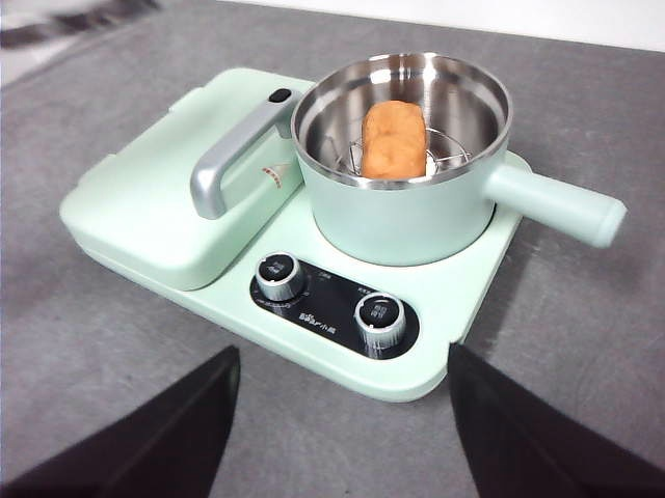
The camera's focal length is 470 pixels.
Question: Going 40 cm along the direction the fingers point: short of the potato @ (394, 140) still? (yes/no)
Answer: No

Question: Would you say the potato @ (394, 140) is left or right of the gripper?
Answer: Right

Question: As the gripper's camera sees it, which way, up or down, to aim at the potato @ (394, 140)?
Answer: Up

